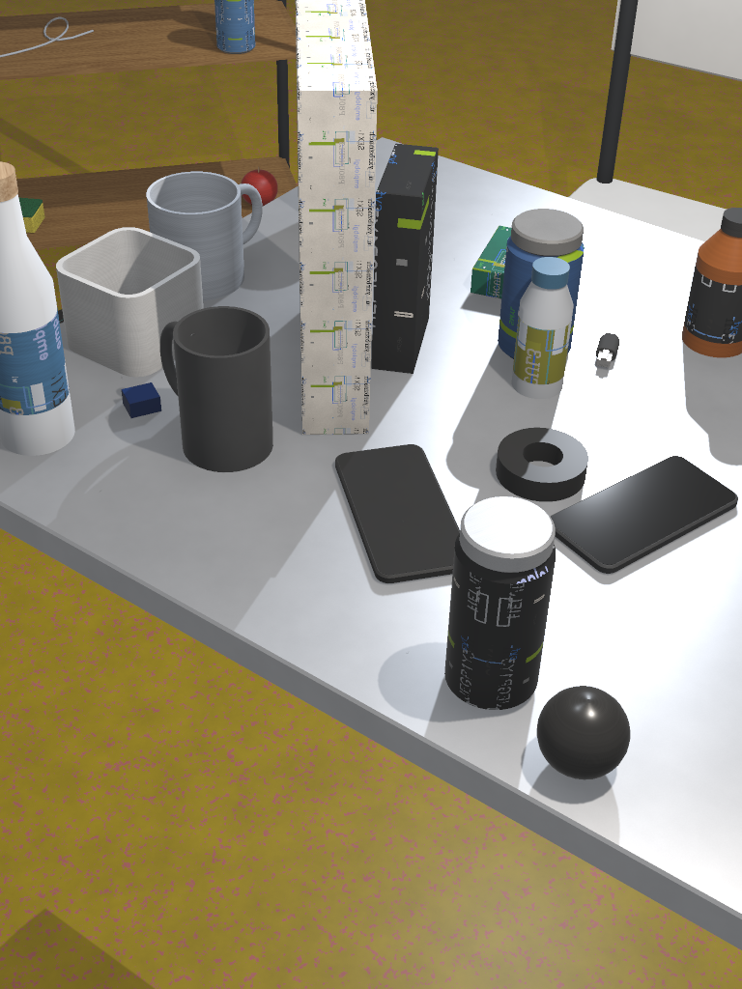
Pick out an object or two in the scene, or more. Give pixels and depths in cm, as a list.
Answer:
- ball [583, 732]: 79.5 cm
- jar [499, 602]: 80.5 cm

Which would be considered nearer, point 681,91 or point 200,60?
point 200,60

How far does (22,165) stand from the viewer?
3.364 m

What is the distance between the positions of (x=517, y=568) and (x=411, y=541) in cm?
20.5

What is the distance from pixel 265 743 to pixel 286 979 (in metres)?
0.377

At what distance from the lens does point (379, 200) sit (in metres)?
1.073

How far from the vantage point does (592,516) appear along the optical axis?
1.014 meters

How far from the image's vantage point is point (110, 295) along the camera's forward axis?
111.4 centimetres

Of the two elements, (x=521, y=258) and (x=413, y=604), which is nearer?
(x=413, y=604)

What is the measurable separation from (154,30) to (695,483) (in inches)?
66.00

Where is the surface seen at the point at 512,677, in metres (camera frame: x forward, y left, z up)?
(0.848, -0.089, -0.116)

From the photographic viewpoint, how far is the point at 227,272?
125.4 cm

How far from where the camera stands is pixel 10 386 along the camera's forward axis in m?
1.030

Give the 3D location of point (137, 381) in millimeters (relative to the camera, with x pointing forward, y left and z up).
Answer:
(1155, 201, 98)

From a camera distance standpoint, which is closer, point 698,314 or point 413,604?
point 413,604

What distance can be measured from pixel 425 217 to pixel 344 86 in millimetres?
205

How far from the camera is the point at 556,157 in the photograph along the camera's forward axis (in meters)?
3.462

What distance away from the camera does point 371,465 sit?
1.057m
